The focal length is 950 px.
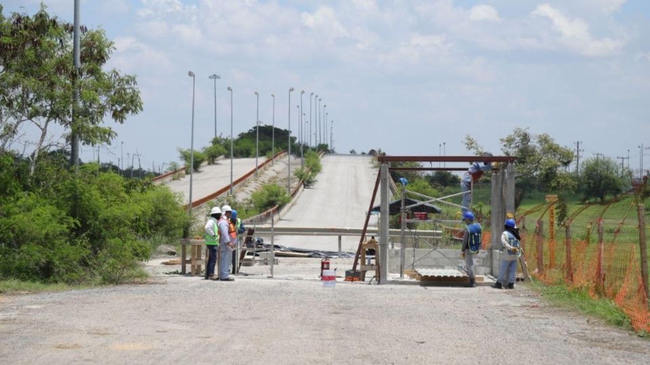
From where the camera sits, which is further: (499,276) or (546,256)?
(546,256)

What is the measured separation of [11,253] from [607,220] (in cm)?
3528

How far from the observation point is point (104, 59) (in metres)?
23.7

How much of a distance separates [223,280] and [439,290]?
16.7 ft

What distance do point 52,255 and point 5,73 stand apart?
458 cm

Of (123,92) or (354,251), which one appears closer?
(123,92)

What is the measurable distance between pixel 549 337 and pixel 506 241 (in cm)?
838

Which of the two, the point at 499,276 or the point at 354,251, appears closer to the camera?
the point at 499,276

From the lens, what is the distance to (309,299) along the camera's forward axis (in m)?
17.8

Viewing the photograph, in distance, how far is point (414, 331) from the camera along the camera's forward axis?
13203 mm

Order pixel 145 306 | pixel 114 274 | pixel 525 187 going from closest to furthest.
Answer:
pixel 145 306, pixel 114 274, pixel 525 187

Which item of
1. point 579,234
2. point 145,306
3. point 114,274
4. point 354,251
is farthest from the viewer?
point 579,234

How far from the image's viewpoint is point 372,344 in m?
11.8

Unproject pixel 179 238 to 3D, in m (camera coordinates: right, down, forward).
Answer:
(-6.29, 2.41, 40.88)

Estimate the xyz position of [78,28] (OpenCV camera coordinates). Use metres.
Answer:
(-5.82, -3.65, 22.42)

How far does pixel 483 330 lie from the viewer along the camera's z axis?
1342 cm

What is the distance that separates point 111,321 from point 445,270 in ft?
39.2

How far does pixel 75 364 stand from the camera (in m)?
10.1

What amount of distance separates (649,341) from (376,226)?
31729 mm

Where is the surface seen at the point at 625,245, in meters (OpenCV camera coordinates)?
(8.75, 1.83, 27.61)

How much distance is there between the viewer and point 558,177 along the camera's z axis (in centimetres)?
6669

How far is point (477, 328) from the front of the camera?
541 inches

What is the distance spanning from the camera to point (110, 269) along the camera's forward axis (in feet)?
67.6
